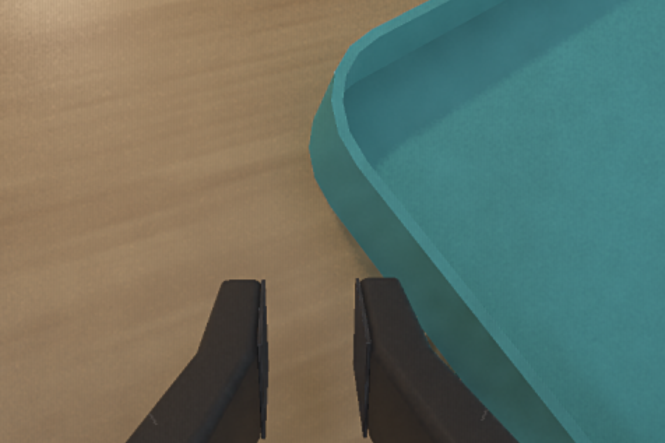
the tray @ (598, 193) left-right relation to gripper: right
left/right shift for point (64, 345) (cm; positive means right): -5.0
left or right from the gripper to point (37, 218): left
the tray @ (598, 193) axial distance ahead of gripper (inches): 2.2
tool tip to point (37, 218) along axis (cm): 2.8
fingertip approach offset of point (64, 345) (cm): 0.8
